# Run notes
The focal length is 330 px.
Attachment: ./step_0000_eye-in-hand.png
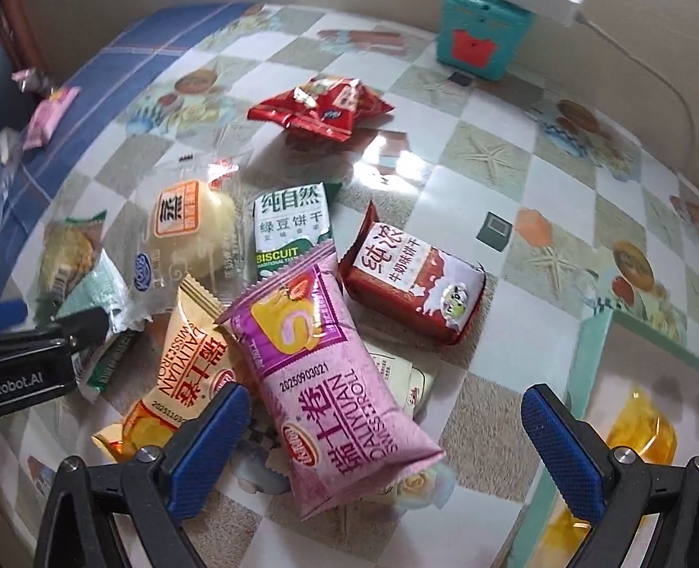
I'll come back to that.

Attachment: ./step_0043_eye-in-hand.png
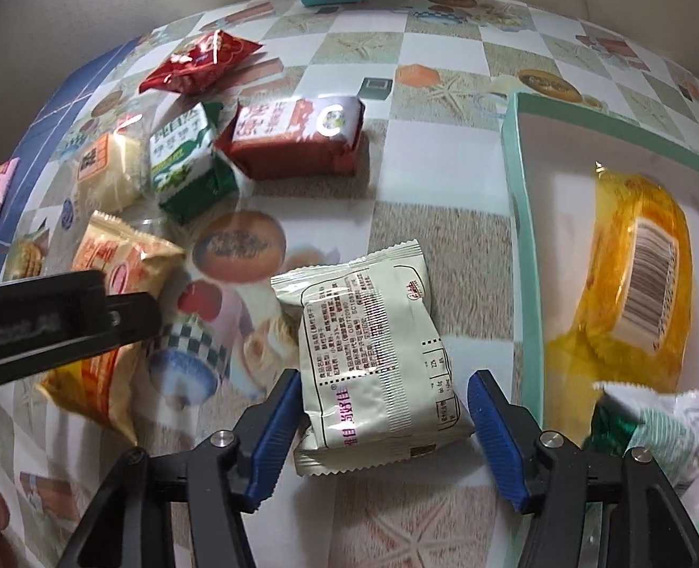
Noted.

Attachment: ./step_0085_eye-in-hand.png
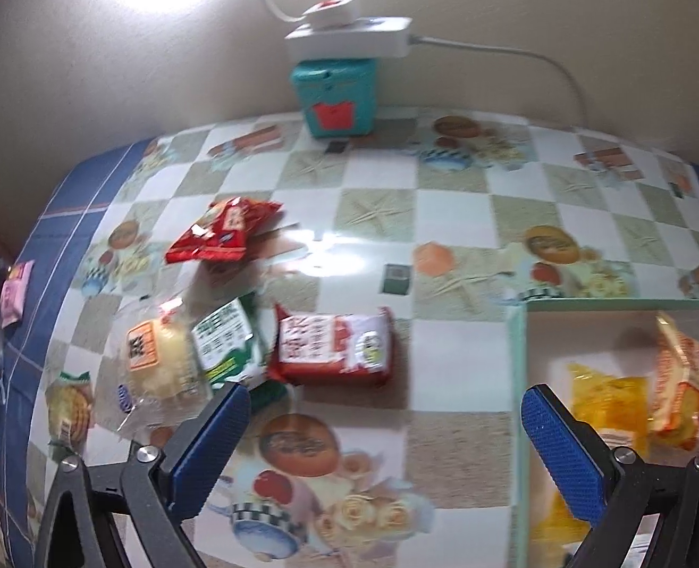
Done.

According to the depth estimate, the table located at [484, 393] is 18.1 centimeters from the camera.
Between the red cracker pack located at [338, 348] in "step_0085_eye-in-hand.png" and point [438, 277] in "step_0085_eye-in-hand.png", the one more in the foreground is the red cracker pack located at [338, 348] in "step_0085_eye-in-hand.png".
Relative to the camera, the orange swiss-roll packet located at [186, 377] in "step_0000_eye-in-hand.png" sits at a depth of 12.8 centimeters.
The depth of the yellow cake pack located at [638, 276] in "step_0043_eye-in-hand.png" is 8.2 centimeters.
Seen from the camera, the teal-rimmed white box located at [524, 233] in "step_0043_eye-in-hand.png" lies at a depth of 11.7 centimeters.
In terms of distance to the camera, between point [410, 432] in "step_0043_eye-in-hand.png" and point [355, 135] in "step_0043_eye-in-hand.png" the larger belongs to point [355, 135] in "step_0043_eye-in-hand.png".
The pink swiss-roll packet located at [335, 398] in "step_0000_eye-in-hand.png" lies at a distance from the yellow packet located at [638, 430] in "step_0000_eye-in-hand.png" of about 17.2 centimeters.
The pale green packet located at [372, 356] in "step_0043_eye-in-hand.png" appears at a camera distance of 10.6 centimeters.
